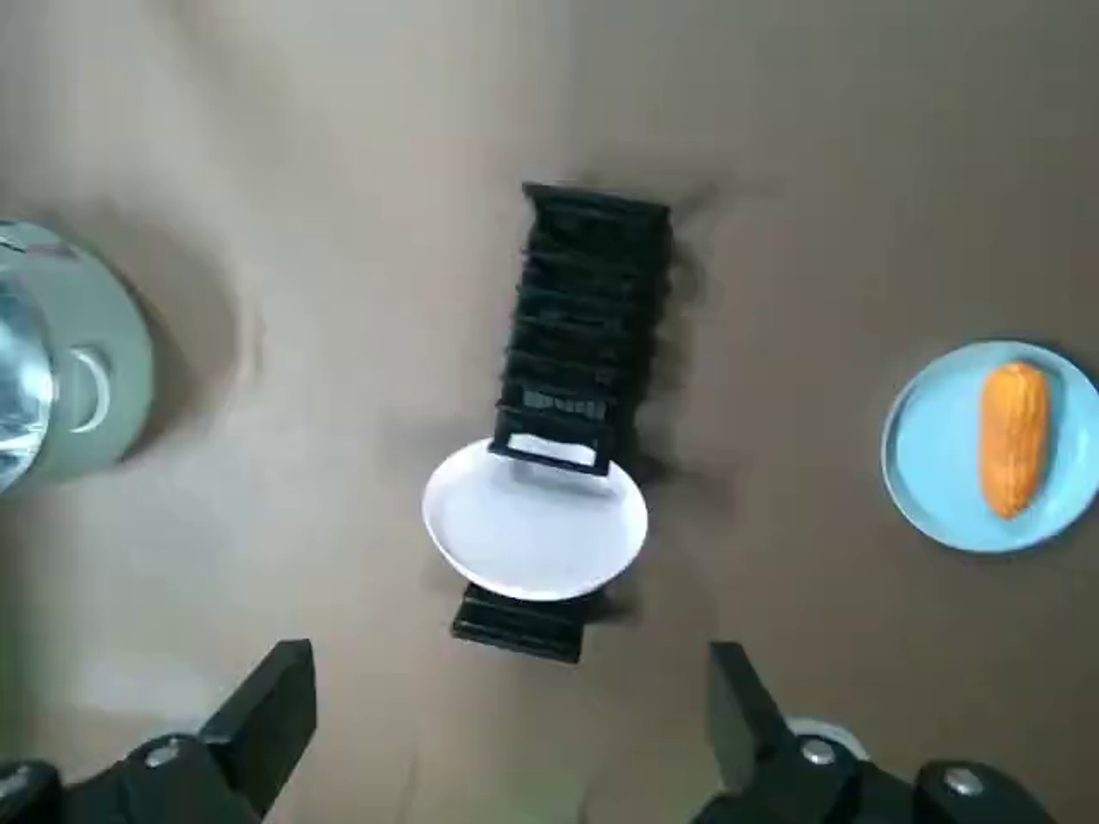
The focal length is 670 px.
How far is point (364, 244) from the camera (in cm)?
63.1
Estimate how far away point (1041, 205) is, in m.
0.555
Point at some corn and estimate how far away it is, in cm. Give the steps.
Pixel: (1017, 390)
Edge pixels: (1011, 517), (1016, 363)
Size in pixels = √((1016 − 1011)² + (517 − 363)²) = 154 px
Actual size ≈ 13.3 cm
Distance from the camera = focal length × actual size / size in pixels = 670 × 13.3 / 154 = 57.9 cm
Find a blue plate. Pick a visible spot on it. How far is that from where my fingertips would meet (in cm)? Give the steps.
Where the fingertips would meet: at (515, 647), depth ≈ 15.6 cm
Blue plate: at (933, 424), depth ≈ 58.9 cm
Ahead = object depth − fingertip depth = 58.9 − 15.6 = 43.3 cm
Right of the fingertips ≈ 34.9 cm
Down from the fingertips ≈ -4.6 cm
Total distance = √(ahead² + right² + down²) = √(43.3² + 34.9² + (-4.6)²) = 55.8 cm
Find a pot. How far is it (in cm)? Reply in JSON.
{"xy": [74, 335], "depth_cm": 56.5}
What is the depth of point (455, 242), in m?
0.621
